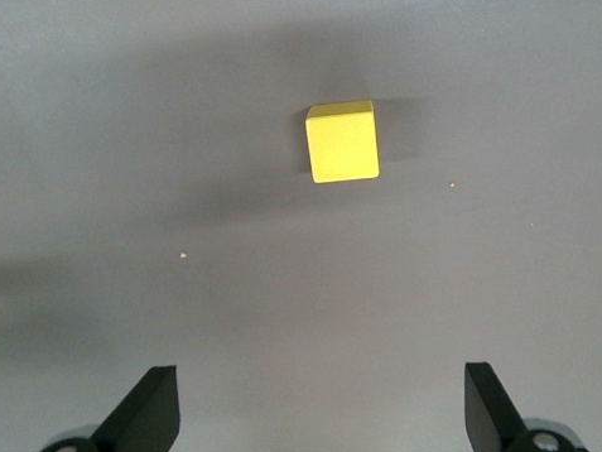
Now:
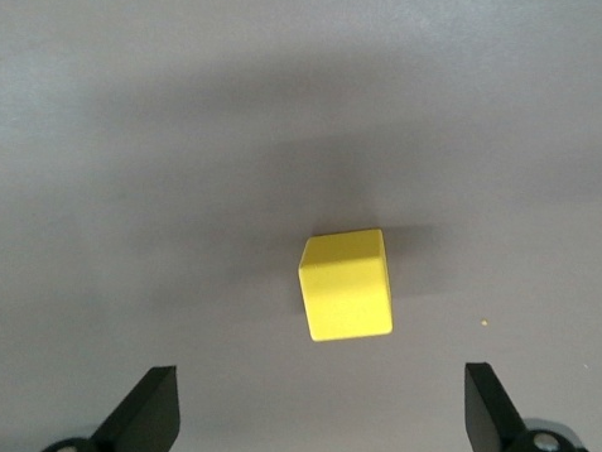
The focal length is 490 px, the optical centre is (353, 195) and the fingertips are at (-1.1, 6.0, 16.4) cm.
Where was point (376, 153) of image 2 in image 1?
[371, 35]
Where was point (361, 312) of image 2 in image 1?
[355, 158]
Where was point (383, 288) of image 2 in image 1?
[373, 139]
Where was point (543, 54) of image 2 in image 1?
out of view
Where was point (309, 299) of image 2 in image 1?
[313, 145]
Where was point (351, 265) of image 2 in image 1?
[349, 117]
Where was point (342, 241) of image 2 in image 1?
[340, 105]
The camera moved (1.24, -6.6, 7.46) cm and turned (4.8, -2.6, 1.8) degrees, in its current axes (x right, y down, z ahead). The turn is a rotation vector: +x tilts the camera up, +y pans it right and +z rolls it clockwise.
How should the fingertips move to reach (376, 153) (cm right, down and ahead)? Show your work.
In image 1: (371, 35)
Lens distortion: small
With the camera's turn undone = (371, 35) rotated by (-4.8, 2.6, -1.8) degrees = (388, 78)
Shift in y = 78 - 153 = -75 px
Pixels from centre = 78 - 195 = -117 px
Depth = (focal length × move down - pixels from centre × move ahead) / shift = (490 × (-6.6) - (-117) × 7.46) / (-75) = (-3234 - (-872.82)) / (-75) = -2361.18 / (-75) = 31.5 cm
Right of the camera = (x - centre x) × depth / focal length = (376 - 353) × 31.5 / 490 = 1.5 cm
Down from the camera = (y - centre y) × depth / focal length = (153 - 195) × 31.5 / 490 = -2.7 cm
Offset = (right, down, depth) - fingertips = (1.5, -2.7, 31.5) - (-1.1, 6.0, 16.4) = (2.6, -8.7, 15.1) cm
Between the fingers? no
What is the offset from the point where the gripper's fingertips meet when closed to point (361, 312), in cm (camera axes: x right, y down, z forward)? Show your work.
In image 1: (355, 158)
Lens distortion: small
With the camera's turn undone = (355, 158) rotated by (-4.8, 2.6, -1.8) degrees = (377, 199)
Shift in y = 199 - 312 = -113 px
Pixels from centre = 199 - 195 = 4 px
Depth = (focal length × move down - pixels from centre × move ahead) / shift = (490 × (-6.6) - 4 × 7.46) / (-113) = (-3234 - 29.84) / (-113) = -3263.84 / (-113) = 28.9 cm
Right of the camera = (x - centre x) × depth / focal length = (361 - 353) × 28.9 / 490 = 0.5 cm
Down from the camera = (y - centre y) × depth / focal length = (312 - 195) × 28.9 / 490 = 6.9 cm
Offset = (right, down, depth) - fingertips = (0.5, 6.9, 28.9) - (-1.1, 6.0, 16.4) = (1.6, 0.9, 12.5) cm
Between the fingers? no
